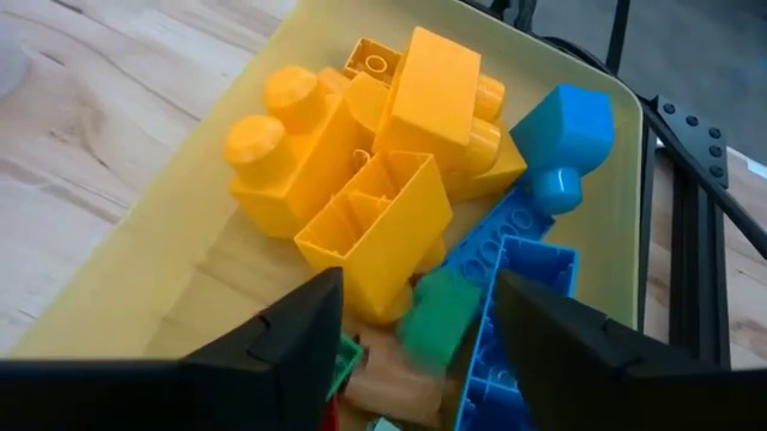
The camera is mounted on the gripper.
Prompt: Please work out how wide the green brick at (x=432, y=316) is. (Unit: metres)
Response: 0.024 metres

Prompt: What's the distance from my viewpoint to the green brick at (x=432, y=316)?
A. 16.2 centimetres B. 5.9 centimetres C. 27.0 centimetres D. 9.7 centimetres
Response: A.

